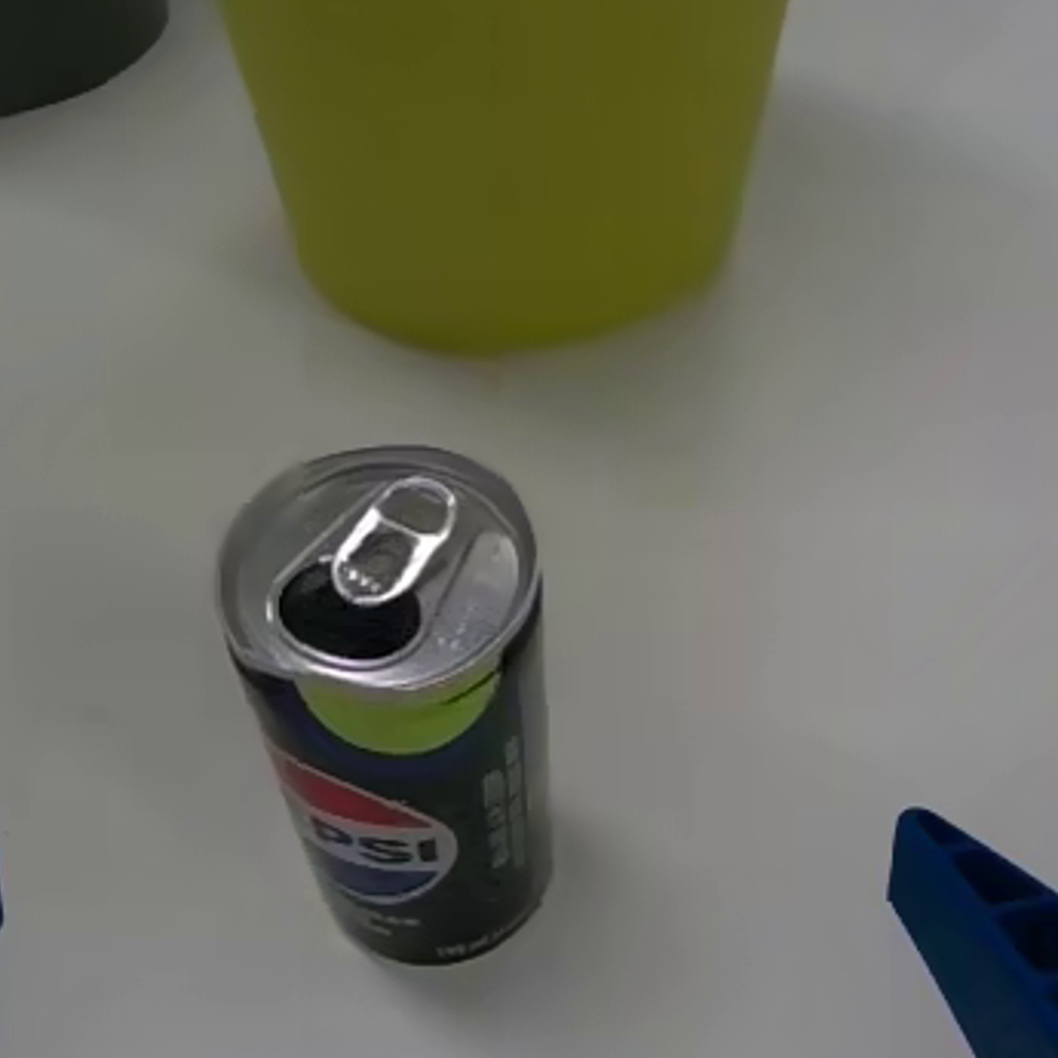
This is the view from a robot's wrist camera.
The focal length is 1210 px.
camera depth of the can ... 18.1 cm
gripper opening for the can ... 4.9 cm
